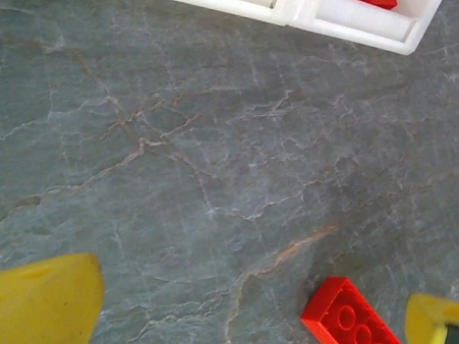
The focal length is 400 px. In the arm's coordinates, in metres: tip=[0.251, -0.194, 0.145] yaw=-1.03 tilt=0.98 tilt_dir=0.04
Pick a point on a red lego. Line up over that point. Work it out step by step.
Red lego: pixel (353, 337)
Spot straight below the gripper: (141, 276)
Offset right in the picture ≈ 0.116 m
Offset up in the picture ≈ -0.034 m
Picture right, in the arm's axes = (cos(yaw), sin(yaw)) = (cos(-1.03), sin(-1.03)) = (0.515, -0.857)
Picture up, in the arm's axes = (-sin(yaw), cos(yaw)) = (0.857, 0.515)
Move = offset right × picture right + offset up × picture up = 0.116 × (0.515, -0.857) + (-0.034) × (0.857, 0.515) = (0.031, -0.117) m
New position = tip + move = (0.251, -0.194) + (0.031, -0.117) = (0.282, -0.311) m
Length of the move = √(0.031² + (-0.117)²) = 0.121 m
Lined up before the move (within 0.02 m)? 0.121 ≥ 0.02, so no
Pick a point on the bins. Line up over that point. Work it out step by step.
Bins: pixel (367, 32)
Spot straight below the gripper: (141, 276)
Offset right in the picture ≈ 0.131 m
Offset up in the picture ≈ 0.168 m
Picture right, in the arm's axes = (cos(yaw), sin(yaw)) = (cos(-1.03), sin(-1.03)) = (0.515, -0.857)
Picture up, in the arm's axes = (-sin(yaw), cos(yaw)) = (0.857, 0.515)
Move = offset right × picture right + offset up × picture up = 0.131 × (0.515, -0.857) + 0.168 × (0.857, 0.515) = (0.211, -0.026) m
New position = tip + move = (0.251, -0.194) + (0.211, -0.026) = (0.462, -0.220) m
Length of the move = √(0.211² + (-0.026)²) = 0.213 m
Lined up before the move (within 0.02 m)? 0.213 ≥ 0.02, so no
